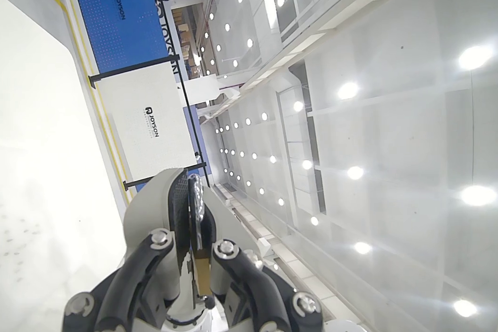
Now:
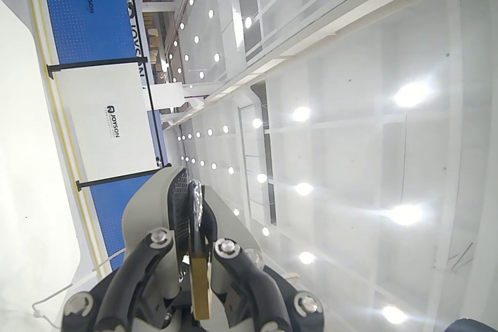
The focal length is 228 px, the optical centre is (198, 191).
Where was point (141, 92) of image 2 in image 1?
[176, 90]
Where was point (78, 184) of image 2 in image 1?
[125, 184]
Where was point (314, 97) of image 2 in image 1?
[362, 70]
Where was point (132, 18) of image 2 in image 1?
[162, 18]
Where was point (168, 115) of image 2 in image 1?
[205, 109]
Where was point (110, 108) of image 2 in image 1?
[148, 109]
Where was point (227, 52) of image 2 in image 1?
[260, 36]
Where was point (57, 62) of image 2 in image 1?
[96, 72]
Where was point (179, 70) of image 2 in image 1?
[212, 62]
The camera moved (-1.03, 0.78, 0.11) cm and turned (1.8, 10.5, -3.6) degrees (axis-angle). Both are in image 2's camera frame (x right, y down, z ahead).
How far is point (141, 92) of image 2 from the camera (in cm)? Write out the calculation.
Same point in image 1: (176, 90)
Lens distortion: small
With the camera's turn undone = (176, 90) rotated by (-1.8, -10.5, 3.6) degrees = (140, 93)
Disparity in x = 140 - 141 = -1 px, too small to triangulate
Estimated depth ≈ 284.2 cm
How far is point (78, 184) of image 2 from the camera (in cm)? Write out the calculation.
Same point in image 1: (125, 184)
Lens distortion: small
With the camera's turn undone = (125, 184) rotated by (-1.8, -10.5, 3.6) degrees = (76, 185)
Disparity in x = 76 - 78 = -2 px, too small to triangulate
Estimated depth ≈ 286.2 cm
